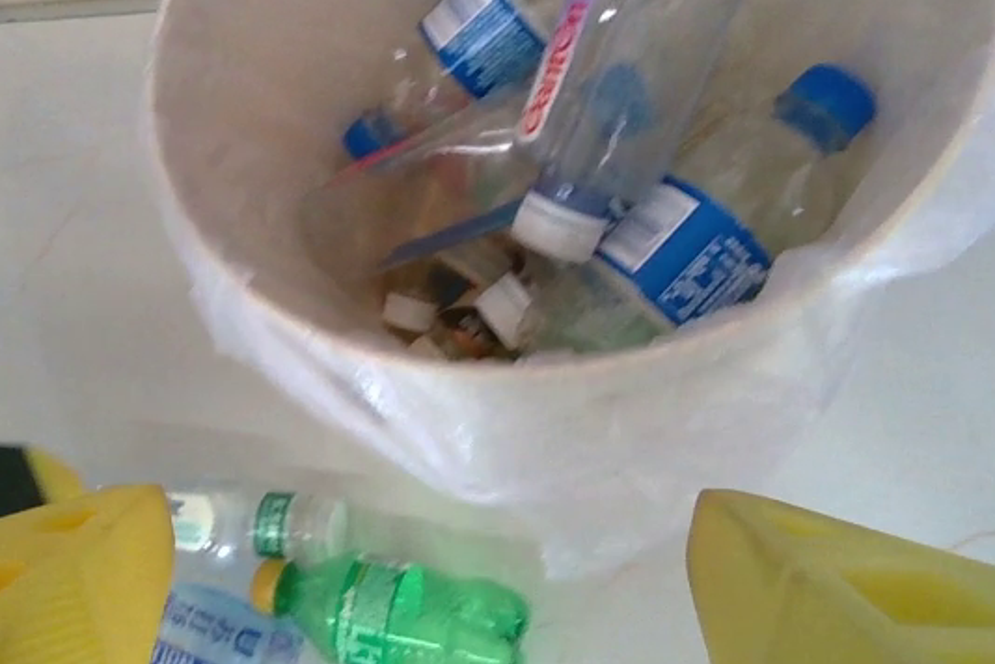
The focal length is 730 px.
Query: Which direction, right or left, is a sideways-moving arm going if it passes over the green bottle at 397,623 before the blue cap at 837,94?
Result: right
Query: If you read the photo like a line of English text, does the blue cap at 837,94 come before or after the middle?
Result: after
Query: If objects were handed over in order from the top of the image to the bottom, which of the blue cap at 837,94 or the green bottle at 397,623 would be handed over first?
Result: the blue cap
